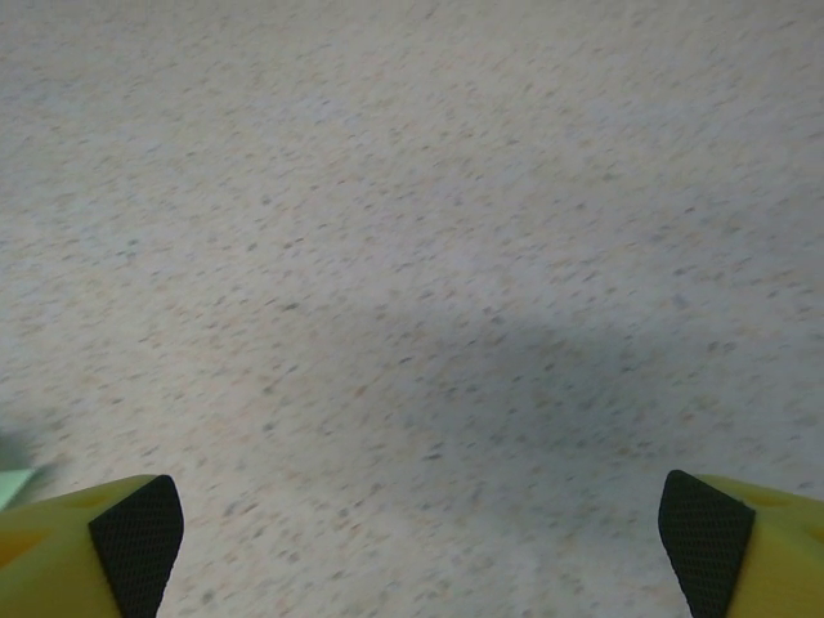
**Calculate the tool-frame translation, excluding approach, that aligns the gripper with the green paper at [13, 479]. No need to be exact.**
Left: 180 mm, down: 92 mm.

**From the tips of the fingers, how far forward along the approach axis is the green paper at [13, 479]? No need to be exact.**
Roughly 98 mm.

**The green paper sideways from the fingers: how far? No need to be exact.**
Left: 180 mm.

